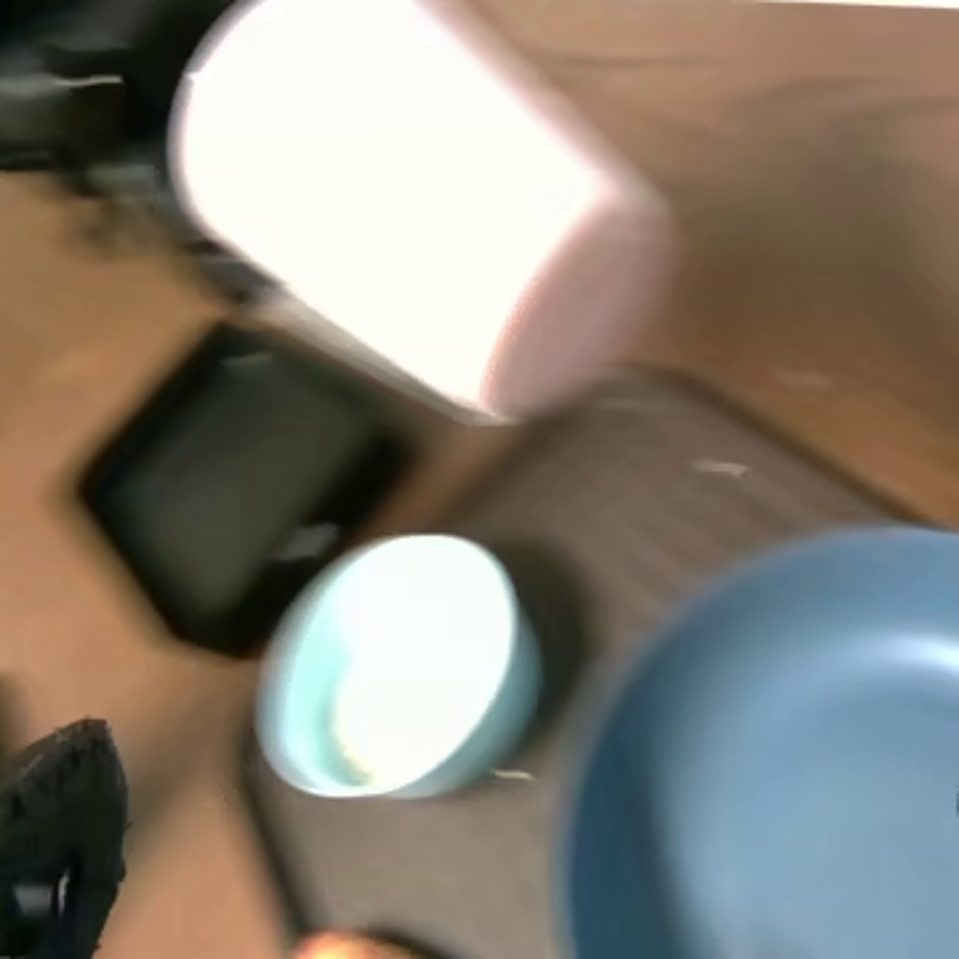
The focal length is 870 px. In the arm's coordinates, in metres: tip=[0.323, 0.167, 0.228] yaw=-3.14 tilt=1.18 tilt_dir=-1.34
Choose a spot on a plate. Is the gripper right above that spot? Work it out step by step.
Plate: at (765, 843)
Where the gripper would land: below the image
Offset right in the image ≈ -0.033 m
Offset up in the image ≈ 0.061 m
Image right, in the arm's axes = (cos(yaw), sin(yaw)) = (cos(-3.14), sin(-3.14)) = (-1.000, -0.002)
Image up, in the arm's axes = (-sin(yaw), cos(yaw)) = (0.002, -1.000)
Move = offset right × image right + offset up × image up = -0.033 × (-1.000, -0.002) + 0.061 × (0.002, -1.000) = (0.033, -0.061) m
Goal = tip + move = (0.323, 0.167) + (0.033, -0.061) = (0.356, 0.106) m
Distance to move = √(0.033² + (-0.061)²) = 0.069 m
Lined up (within 0.02 m)? 0.069 ≥ 0.02, so no
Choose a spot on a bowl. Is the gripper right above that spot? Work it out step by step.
Bowl: at (398, 688)
Where the gripper would land: below the image
Offset right in the image ≈ -0.191 m
Offset up in the image ≈ 0.150 m
Image right, in the arm's axes = (cos(yaw), sin(yaw)) = (cos(-3.14), sin(-3.14)) = (-1.000, -0.002)
Image up, in the arm's axes = (-sin(yaw), cos(yaw)) = (0.002, -1.000)
Move = offset right × image right + offset up × image up = -0.191 × (-1.000, -0.002) + 0.150 × (0.002, -1.000) = (0.191, -0.150) m
Goal = tip + move = (0.323, 0.167) + (0.191, -0.150) = (0.514, 0.017) m
Distance to move = √(0.191² + (-0.150)²) = 0.243 m
Lined up (within 0.02 m)? 0.243 ≥ 0.02, so no
